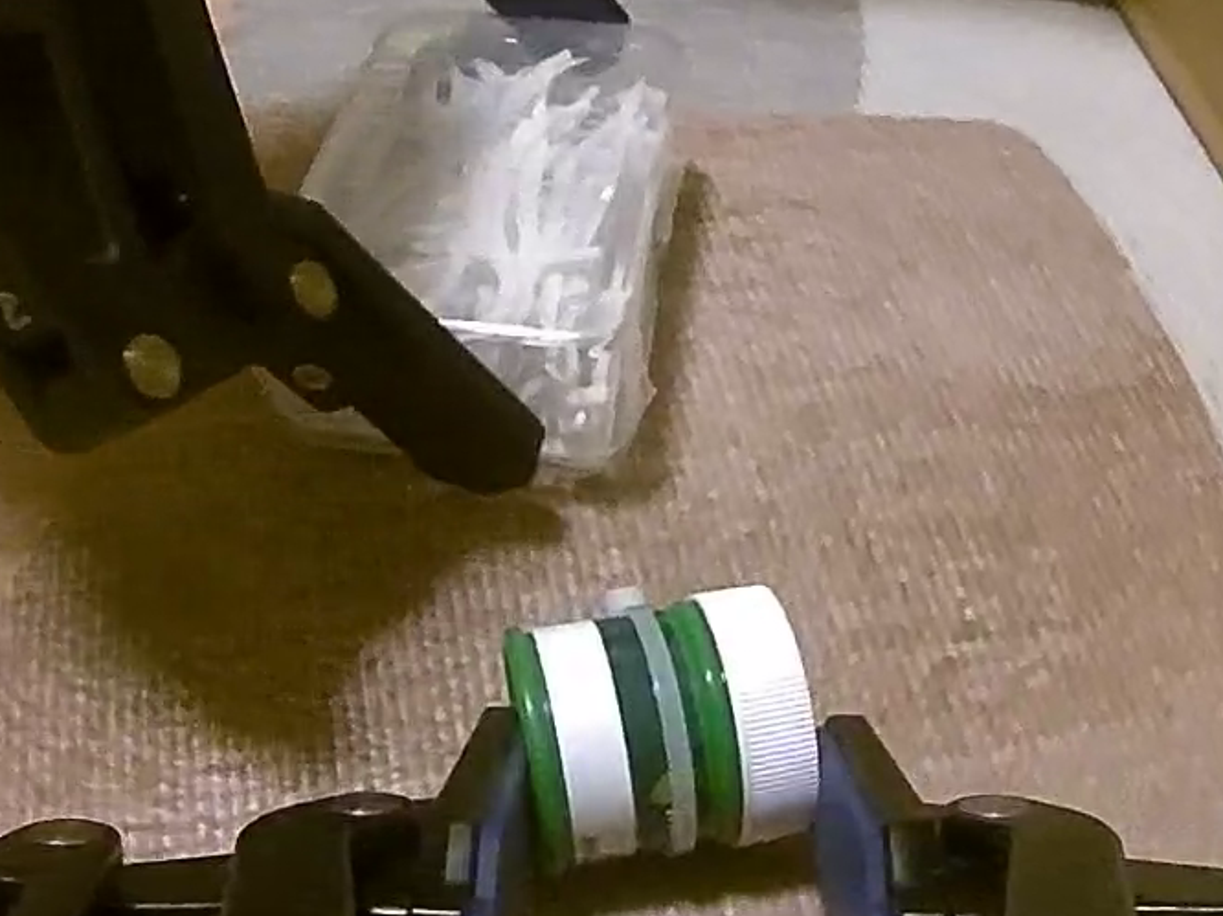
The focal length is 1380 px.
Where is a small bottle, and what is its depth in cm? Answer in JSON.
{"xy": [673, 726], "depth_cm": 13.3}
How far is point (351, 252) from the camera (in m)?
0.160
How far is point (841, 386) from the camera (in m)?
0.223
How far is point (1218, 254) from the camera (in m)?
0.255
